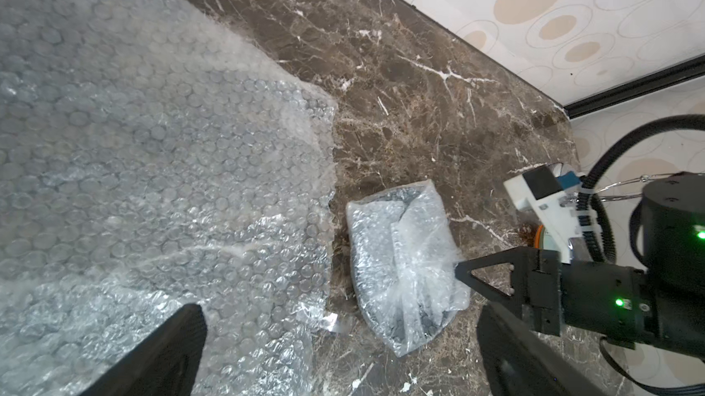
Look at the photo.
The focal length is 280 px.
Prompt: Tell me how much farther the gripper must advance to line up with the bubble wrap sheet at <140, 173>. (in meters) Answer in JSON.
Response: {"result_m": 0.117}

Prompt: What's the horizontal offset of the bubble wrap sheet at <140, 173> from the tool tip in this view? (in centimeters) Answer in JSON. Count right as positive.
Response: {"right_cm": -14.7}

